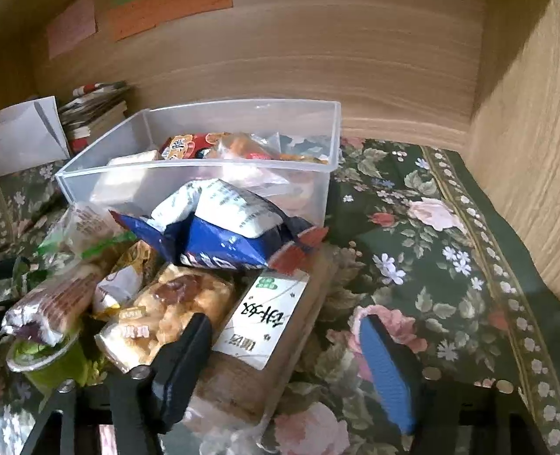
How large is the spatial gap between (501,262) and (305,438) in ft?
0.671

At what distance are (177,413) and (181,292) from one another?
0.255ft

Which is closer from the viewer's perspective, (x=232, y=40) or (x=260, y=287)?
(x=260, y=287)

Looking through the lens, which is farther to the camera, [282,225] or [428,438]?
[282,225]

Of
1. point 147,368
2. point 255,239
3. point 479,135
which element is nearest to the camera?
point 147,368

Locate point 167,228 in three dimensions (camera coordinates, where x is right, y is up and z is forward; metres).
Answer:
(-0.052, 0.000, 0.117)

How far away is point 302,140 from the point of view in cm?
32.8

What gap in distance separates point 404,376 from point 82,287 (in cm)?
17.2

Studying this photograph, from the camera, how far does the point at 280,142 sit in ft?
1.091

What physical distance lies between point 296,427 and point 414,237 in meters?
0.164

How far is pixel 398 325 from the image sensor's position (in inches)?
5.55

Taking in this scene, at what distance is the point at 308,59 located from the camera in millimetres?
292

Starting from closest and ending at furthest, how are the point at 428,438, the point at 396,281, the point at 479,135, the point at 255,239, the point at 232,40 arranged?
the point at 428,438 → the point at 255,239 → the point at 396,281 → the point at 479,135 → the point at 232,40

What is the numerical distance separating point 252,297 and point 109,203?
17.6 cm

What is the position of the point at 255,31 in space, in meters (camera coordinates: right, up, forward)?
(-0.032, 0.250, 0.276)

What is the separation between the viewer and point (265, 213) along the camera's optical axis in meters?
0.121

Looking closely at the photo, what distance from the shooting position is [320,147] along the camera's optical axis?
1.049ft

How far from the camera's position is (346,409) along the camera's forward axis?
0.333 feet

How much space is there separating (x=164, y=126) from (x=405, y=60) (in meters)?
0.316

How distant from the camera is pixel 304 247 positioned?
0.447 feet

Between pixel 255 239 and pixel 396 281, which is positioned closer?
pixel 255 239

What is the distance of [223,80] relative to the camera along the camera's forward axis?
328mm

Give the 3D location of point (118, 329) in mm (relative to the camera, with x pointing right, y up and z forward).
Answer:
(-80, -48, 108)
